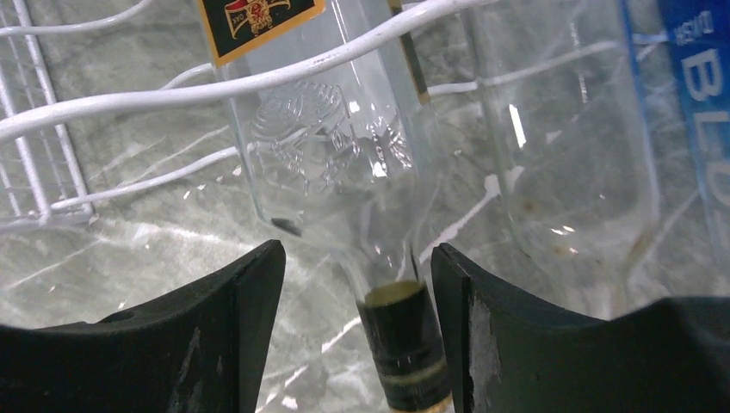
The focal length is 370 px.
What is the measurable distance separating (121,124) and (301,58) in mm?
136

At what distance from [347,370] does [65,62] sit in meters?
0.220

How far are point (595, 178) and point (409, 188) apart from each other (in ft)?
0.424

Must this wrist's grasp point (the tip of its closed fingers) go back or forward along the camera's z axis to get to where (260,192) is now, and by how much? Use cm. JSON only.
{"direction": "back", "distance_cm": 2.8}

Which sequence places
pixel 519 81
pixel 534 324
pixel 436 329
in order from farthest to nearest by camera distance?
pixel 519 81, pixel 436 329, pixel 534 324

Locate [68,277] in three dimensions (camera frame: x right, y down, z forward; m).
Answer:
(-0.164, 0.039, 0.200)

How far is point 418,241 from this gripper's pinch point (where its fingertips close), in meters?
0.057

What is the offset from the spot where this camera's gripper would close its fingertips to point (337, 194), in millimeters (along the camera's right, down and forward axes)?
(-5, -22, -32)

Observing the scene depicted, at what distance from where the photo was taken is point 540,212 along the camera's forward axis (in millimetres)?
196

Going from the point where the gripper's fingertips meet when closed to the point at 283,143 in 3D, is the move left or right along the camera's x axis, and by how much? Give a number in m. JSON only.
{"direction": "left", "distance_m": 0.021}

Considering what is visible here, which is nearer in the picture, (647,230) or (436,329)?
(436,329)

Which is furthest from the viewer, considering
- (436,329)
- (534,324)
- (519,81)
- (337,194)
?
(519,81)

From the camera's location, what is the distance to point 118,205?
0.198 m

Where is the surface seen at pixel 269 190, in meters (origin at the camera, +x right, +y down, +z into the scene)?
(-0.033, -0.005, 0.120)

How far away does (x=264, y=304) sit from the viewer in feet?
0.398

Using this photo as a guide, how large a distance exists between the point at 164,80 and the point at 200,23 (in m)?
0.034

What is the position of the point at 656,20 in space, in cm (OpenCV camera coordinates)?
(14.4, -9.3, 18.7)

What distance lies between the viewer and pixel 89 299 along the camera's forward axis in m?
0.201

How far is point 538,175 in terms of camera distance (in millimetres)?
195

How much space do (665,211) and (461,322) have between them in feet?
0.548

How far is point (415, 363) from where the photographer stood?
0.456 ft

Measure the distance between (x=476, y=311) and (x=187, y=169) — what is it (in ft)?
0.558

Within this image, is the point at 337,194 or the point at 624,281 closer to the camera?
the point at 337,194

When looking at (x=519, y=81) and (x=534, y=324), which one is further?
(x=519, y=81)

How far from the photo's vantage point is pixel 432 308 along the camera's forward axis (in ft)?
0.481

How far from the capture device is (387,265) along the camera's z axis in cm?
13.7

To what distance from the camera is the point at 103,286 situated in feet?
0.657
